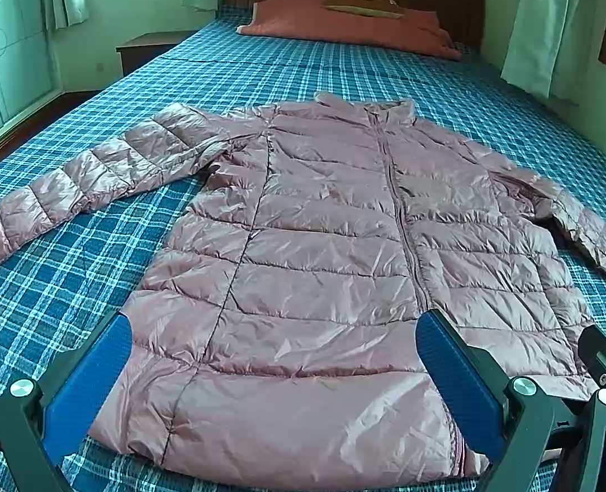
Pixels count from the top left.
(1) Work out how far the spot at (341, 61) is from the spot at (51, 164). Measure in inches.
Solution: 35.5 in
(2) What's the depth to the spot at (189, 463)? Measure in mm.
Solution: 176 mm
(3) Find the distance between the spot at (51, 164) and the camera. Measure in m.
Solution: 0.452 m
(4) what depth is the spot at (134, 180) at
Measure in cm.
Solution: 34.4 cm
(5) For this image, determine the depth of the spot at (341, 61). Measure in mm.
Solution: 1006 mm
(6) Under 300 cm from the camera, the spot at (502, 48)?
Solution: yes
